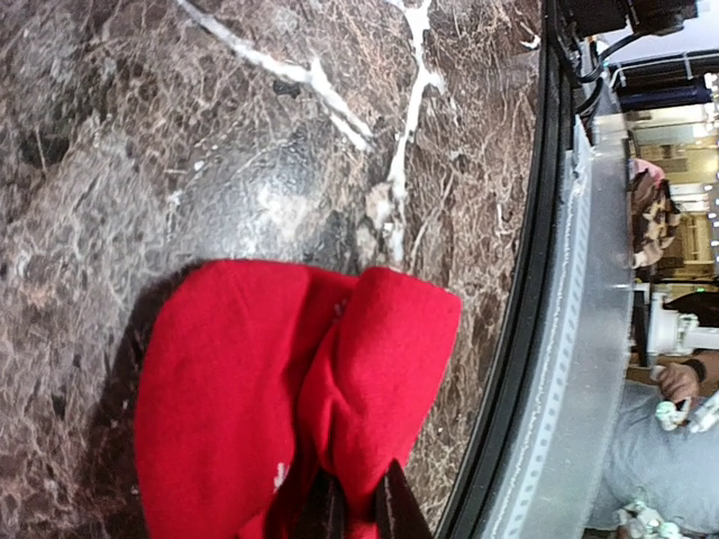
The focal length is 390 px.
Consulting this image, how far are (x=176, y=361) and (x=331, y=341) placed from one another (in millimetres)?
34

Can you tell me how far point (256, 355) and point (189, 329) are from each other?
0.050 ft

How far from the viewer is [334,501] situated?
69 millimetres

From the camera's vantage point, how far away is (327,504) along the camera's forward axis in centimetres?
6.7

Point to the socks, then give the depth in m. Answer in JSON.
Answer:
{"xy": [260, 383], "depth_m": 0.077}

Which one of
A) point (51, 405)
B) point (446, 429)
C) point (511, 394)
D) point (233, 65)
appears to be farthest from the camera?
point (511, 394)

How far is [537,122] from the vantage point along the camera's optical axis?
0.711ft

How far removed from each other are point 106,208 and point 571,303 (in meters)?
0.277

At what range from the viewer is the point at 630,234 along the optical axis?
50.1cm

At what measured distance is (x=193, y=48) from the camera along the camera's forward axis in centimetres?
7.5

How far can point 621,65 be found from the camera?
48.7cm

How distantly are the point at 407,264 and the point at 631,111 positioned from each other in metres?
0.726

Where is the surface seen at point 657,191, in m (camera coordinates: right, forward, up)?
(0.500, 0.480, 0.130)

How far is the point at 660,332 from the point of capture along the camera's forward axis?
2.254ft

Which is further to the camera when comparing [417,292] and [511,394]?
[511,394]

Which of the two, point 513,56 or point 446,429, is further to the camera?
point 513,56

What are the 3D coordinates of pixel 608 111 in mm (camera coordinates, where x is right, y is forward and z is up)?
(369, 434, 228)

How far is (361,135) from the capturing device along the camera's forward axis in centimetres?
11.1
